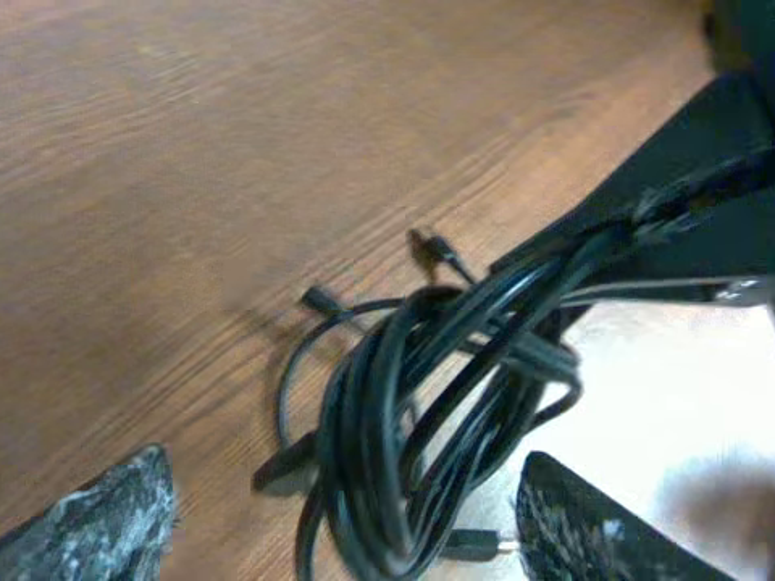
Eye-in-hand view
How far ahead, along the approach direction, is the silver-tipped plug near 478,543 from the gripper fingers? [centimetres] The silver-tipped plug near 478,543 lies ahead of the gripper tips, along the gripper axis, by 11.5 cm.
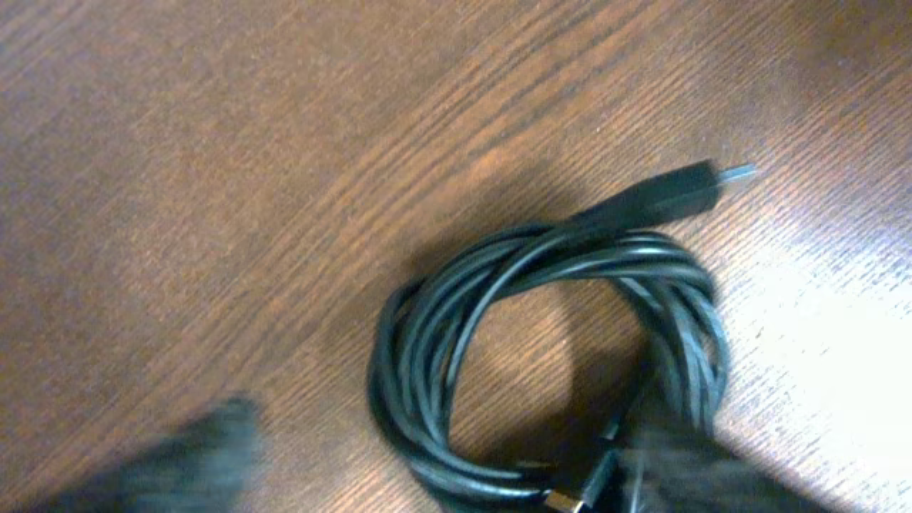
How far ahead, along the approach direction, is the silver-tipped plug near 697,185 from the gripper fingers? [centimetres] The silver-tipped plug near 697,185 lies ahead of the gripper tips, along the gripper axis, by 6.6 cm.
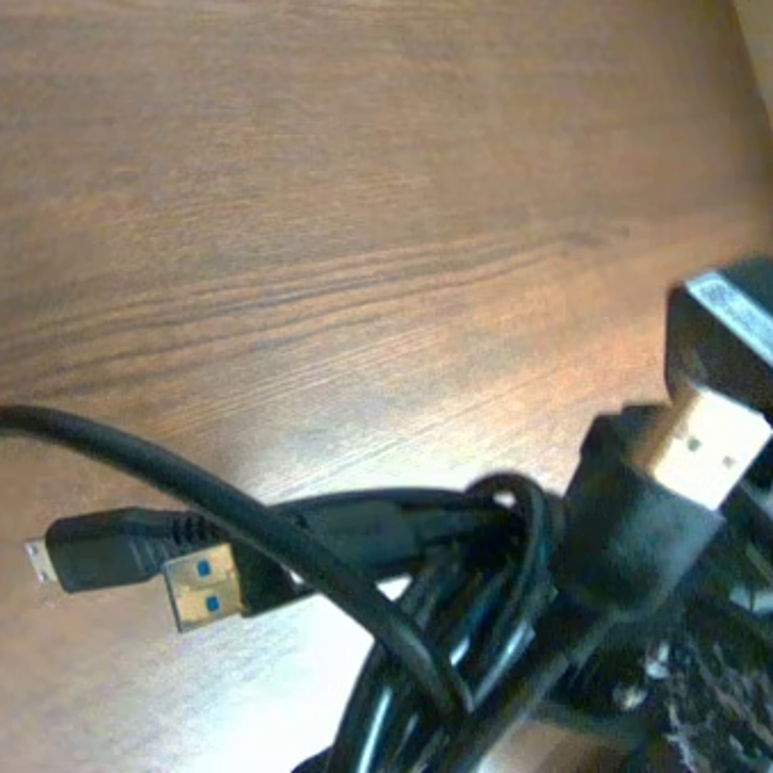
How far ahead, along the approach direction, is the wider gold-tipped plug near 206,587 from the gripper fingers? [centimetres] The wider gold-tipped plug near 206,587 lies ahead of the gripper tips, along the gripper axis, by 7.4 cm.
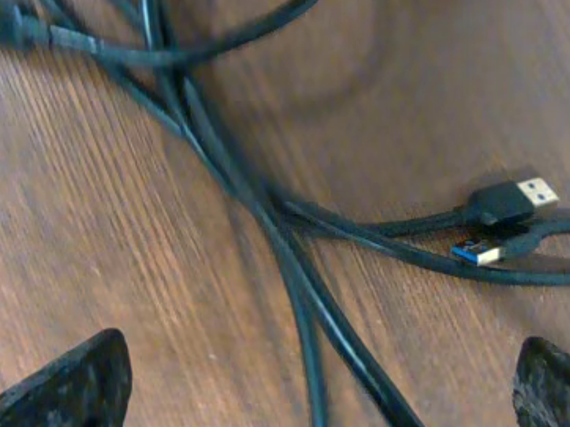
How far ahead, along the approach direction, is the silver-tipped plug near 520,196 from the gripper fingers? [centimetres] The silver-tipped plug near 520,196 lies ahead of the gripper tips, along the gripper axis, by 9.7 cm.
